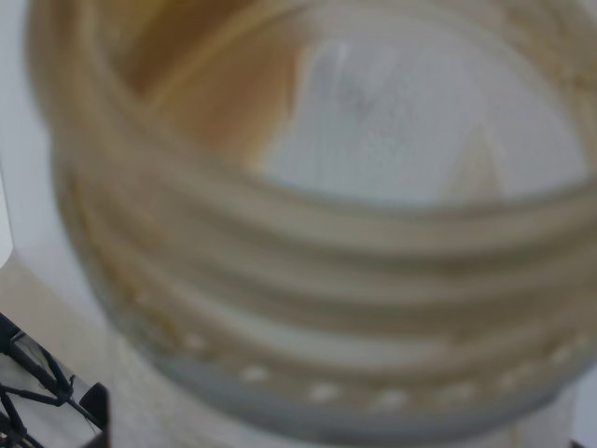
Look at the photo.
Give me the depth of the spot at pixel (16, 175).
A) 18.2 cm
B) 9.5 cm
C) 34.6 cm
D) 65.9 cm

C

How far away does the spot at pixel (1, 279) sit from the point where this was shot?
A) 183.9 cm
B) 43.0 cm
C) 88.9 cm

B

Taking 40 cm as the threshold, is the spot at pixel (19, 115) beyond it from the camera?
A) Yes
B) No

B

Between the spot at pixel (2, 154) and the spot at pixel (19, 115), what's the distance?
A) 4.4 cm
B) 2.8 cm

B

